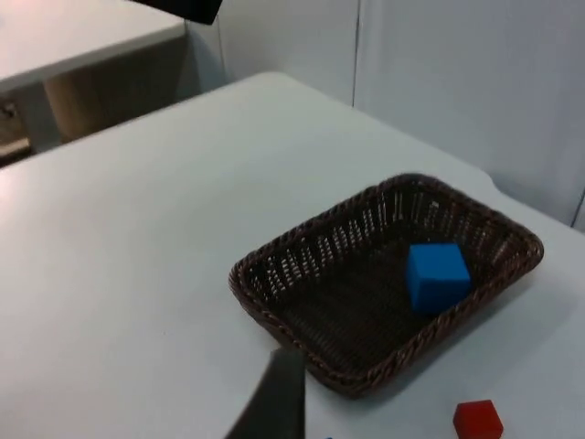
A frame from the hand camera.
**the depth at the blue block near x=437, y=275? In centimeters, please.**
54.4

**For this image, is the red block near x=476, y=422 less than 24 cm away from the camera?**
Nope.

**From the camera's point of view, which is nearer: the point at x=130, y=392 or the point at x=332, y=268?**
point at x=130, y=392

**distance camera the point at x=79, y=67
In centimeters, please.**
111.0

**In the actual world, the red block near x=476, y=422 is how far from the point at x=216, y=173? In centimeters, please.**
49.5

